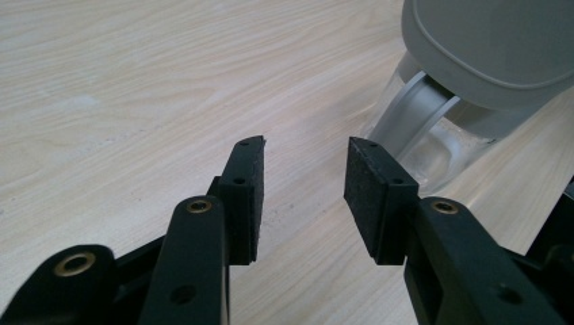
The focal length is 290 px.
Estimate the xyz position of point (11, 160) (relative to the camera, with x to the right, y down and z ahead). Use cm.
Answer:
(-16.6, -0.1, 17.6)

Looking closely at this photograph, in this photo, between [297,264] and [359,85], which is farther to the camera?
[359,85]

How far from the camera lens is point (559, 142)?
0.273 meters

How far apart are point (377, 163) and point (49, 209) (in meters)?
0.179

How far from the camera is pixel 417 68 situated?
0.154 m

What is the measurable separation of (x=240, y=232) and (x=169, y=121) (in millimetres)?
156

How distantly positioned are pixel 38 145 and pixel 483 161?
32.5cm

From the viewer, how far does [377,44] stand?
318mm

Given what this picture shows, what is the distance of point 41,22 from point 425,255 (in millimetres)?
334

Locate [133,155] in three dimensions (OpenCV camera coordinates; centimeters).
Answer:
(-10.1, -0.5, 19.2)

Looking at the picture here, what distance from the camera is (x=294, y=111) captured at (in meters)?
0.239

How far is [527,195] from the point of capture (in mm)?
228

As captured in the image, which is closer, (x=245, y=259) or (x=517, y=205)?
(x=245, y=259)

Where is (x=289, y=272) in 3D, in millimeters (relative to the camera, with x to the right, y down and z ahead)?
(1, 62, 165)

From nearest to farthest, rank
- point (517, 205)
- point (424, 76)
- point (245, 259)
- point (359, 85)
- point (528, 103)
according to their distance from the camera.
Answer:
point (245, 259), point (528, 103), point (424, 76), point (517, 205), point (359, 85)

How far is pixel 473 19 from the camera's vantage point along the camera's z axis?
0.363 feet

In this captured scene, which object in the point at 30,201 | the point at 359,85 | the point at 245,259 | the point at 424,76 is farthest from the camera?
the point at 359,85

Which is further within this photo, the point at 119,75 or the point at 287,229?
the point at 119,75

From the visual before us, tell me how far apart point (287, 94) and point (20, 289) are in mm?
219

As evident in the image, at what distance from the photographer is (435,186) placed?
20.0 cm

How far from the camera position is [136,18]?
0.901ft

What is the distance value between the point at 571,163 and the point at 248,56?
0.305 metres

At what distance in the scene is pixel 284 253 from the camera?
17.1cm
